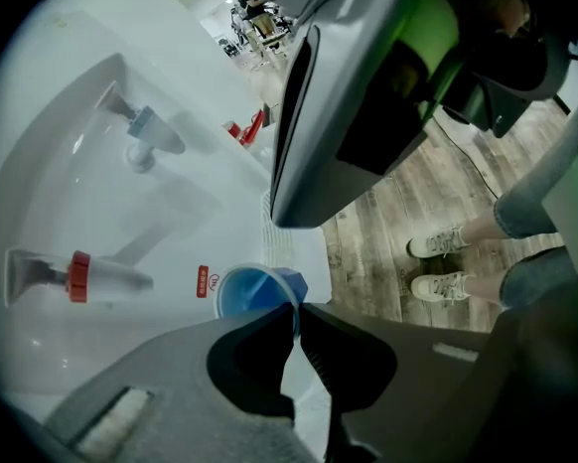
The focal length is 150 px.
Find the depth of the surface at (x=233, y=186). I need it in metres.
roughly 0.222 m
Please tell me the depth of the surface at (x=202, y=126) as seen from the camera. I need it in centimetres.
roughly 14.9 cm
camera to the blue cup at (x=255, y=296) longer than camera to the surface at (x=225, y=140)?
no
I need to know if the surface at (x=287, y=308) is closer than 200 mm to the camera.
yes
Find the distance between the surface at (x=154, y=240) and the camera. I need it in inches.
roughly 4.3 in
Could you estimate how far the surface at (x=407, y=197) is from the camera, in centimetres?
roughly 56.0 cm
